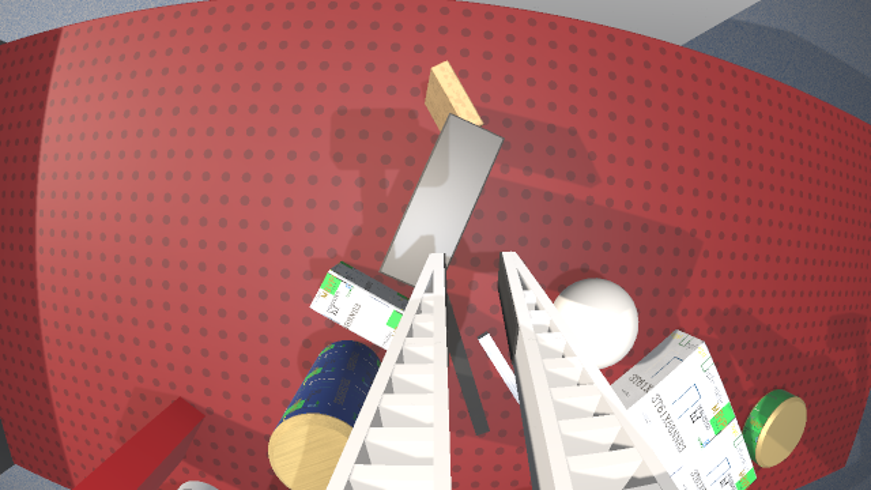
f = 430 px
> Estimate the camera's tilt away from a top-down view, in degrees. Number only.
6
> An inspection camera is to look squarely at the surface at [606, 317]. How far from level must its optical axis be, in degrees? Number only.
67
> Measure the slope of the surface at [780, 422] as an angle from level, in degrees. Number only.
1
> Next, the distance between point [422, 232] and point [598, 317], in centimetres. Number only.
16.0
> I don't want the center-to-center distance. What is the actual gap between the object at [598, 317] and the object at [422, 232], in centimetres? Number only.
9.8
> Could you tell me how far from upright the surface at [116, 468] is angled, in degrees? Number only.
0
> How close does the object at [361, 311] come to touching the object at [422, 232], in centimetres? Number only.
2.8
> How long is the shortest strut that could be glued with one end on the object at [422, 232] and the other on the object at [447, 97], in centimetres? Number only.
1.3
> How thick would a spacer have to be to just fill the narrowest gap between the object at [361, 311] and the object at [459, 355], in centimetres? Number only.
0.6
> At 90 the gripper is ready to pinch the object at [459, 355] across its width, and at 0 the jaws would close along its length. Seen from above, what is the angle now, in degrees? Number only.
74
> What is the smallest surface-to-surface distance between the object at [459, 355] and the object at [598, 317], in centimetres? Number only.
6.2
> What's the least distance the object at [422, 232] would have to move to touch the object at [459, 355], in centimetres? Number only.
3.0
